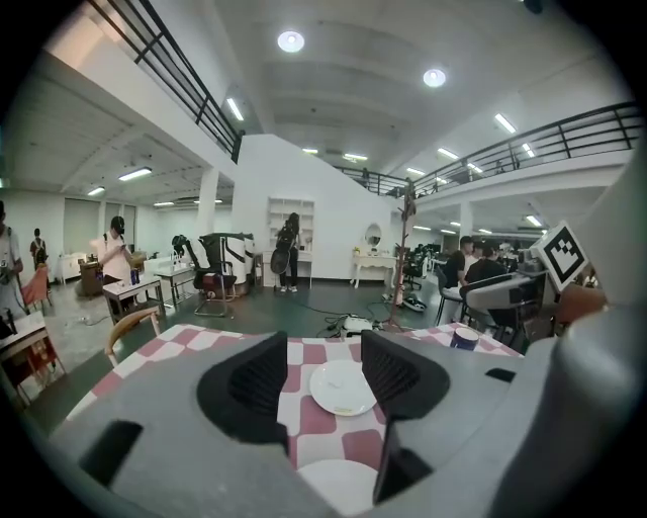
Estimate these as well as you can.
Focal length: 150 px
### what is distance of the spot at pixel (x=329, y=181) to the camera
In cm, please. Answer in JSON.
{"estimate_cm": 343.0}

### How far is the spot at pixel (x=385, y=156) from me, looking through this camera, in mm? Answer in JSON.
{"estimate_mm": 6307}

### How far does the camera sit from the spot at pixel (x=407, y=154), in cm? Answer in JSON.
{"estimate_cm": 547.9}

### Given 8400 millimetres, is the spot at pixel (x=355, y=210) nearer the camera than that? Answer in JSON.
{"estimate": true}

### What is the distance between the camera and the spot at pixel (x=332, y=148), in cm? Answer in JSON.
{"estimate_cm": 658.8}

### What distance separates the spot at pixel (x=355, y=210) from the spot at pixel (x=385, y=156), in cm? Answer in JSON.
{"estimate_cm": 515.2}

